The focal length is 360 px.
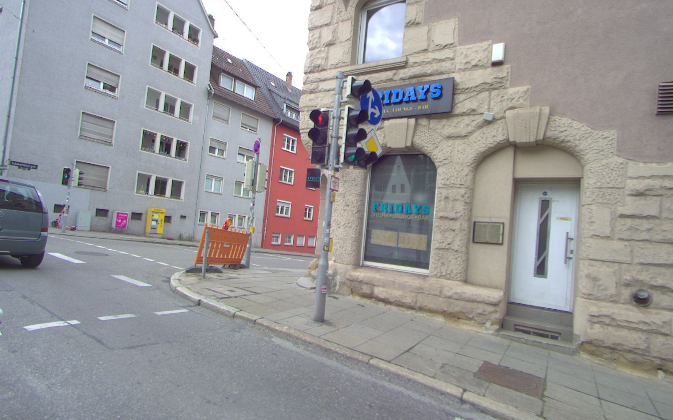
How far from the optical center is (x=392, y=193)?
730cm

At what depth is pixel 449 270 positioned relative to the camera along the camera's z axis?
6.15m

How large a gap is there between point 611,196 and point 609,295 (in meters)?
1.34

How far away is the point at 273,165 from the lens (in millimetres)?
32378

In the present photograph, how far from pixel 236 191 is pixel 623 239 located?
91.7ft

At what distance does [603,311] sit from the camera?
4907 millimetres

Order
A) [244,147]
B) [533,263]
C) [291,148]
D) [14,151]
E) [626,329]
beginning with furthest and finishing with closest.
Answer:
1. [291,148]
2. [244,147]
3. [14,151]
4. [533,263]
5. [626,329]

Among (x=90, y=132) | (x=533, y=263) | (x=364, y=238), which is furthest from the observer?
(x=90, y=132)

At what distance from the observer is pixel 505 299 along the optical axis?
5.71 meters

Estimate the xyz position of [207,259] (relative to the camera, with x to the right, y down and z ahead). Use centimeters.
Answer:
(-272, 102, 764)

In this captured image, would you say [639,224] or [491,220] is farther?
[491,220]

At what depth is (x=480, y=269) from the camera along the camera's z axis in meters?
6.08

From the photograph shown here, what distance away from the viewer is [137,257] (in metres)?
10.6

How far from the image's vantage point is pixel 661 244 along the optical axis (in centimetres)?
476

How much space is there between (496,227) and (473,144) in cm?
143

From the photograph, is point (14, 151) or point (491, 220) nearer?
point (491, 220)

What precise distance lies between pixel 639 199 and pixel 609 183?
41 cm

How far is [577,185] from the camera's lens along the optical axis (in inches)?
229

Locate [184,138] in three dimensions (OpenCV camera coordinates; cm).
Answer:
(-1069, -485, 2568)

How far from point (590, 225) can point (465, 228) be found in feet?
5.83

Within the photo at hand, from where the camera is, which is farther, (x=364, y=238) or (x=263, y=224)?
(x=263, y=224)

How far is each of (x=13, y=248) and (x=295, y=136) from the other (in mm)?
29403

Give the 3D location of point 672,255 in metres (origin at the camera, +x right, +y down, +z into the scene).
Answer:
(4.41, 0.58, 4.65)
